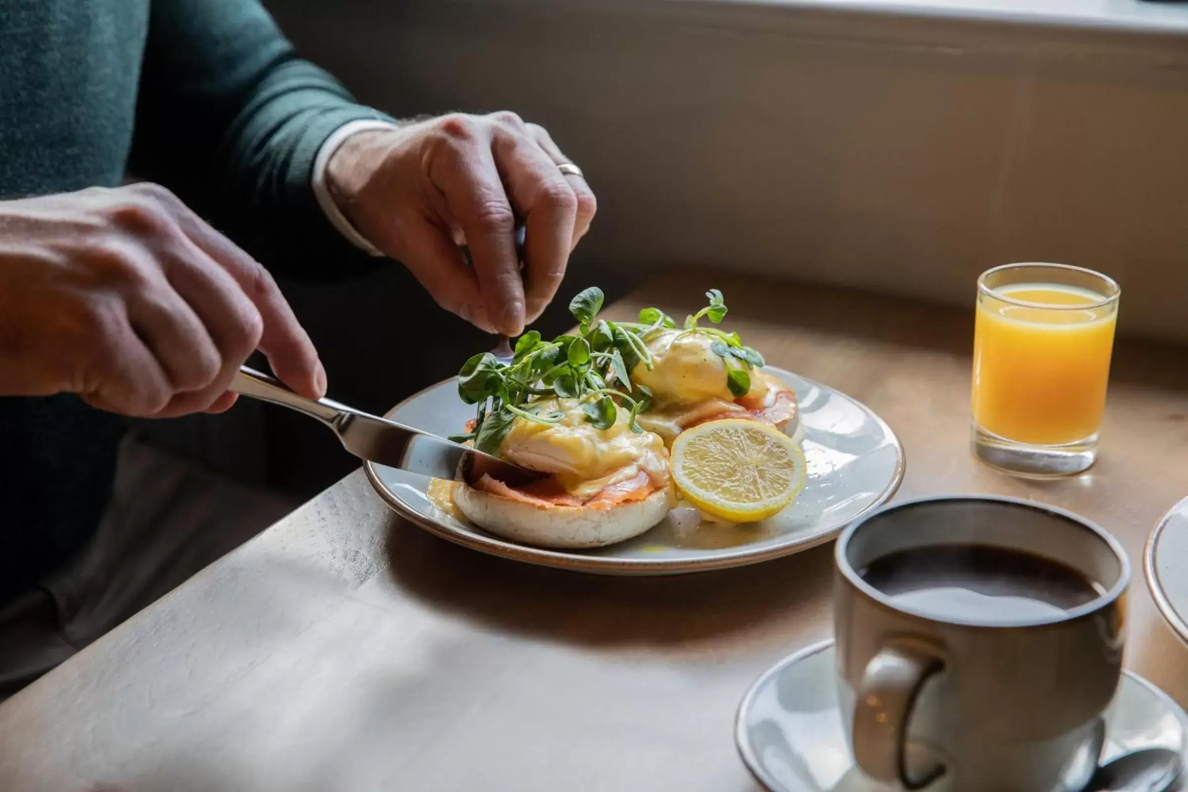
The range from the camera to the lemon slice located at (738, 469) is 88.1 cm.
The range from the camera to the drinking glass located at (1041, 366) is 93.9 cm.
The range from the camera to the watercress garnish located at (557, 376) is 91.4 cm.
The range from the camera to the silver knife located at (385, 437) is 87.2 cm.
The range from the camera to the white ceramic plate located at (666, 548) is 86.1 cm.
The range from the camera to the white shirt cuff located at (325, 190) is 117.8 cm.
